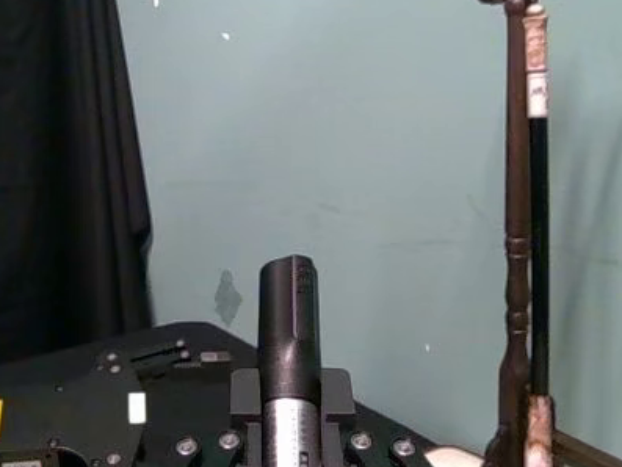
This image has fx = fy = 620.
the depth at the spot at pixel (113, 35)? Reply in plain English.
35.6 in or so.
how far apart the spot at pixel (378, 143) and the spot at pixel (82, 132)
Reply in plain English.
That's roughly 21.2 in.
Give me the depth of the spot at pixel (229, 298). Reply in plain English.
I'd estimate 31.7 in.
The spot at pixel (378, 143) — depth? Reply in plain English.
The spot at pixel (378, 143) sits about 21.6 in away.
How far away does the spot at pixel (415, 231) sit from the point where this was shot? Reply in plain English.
The depth is 20.8 in.
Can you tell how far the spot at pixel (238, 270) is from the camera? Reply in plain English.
Around 30.5 in.
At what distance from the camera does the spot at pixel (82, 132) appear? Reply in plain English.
Its depth is about 35.3 in.
